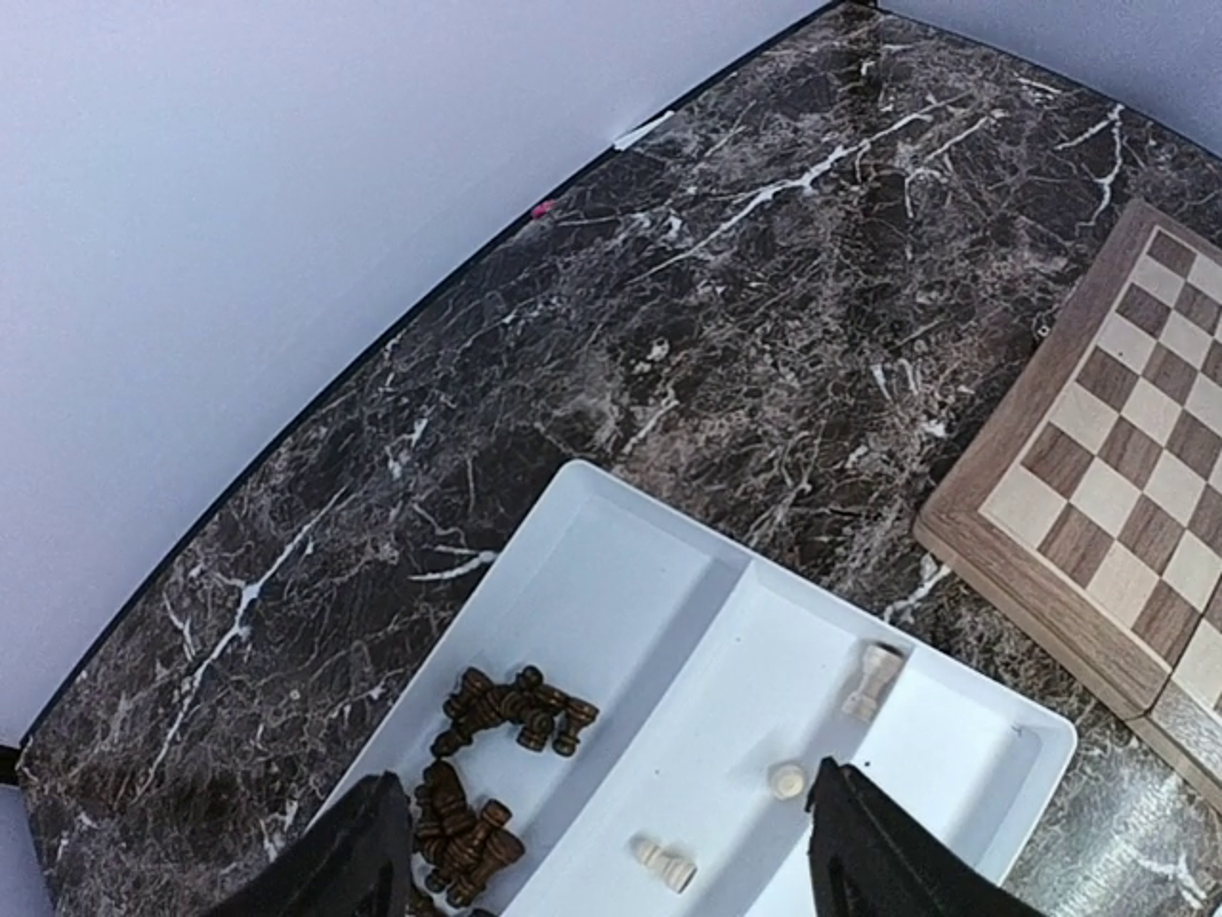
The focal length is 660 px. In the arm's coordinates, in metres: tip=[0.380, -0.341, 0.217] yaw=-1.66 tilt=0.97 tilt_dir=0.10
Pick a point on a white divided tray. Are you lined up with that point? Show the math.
White divided tray: pixel (715, 660)
Going straight down, the gripper lands at: (729, 801)
Gap right in the image ≈ -0.003 m
Gap up in the image ≈ 0.066 m
Image right, in the arm's axes = (cos(yaw), sin(yaw)) = (cos(-1.66), sin(-1.66)) = (-0.089, -0.996)
Image up, in the arm's axes = (-sin(yaw), cos(yaw)) = (0.996, -0.089)
Move = gap right × image right + gap up × image up = -0.003 × (-0.089, -0.996) + 0.066 × (0.996, -0.089) = (0.066, -0.003) m
Goal = tip + move = (0.380, -0.341) + (0.066, -0.003) = (0.446, -0.344) m
Length of the move = √(0.066² + (-0.003)²) = 0.066 m
Lined up (within 0.02 m)? 0.066 ≥ 0.02, so no
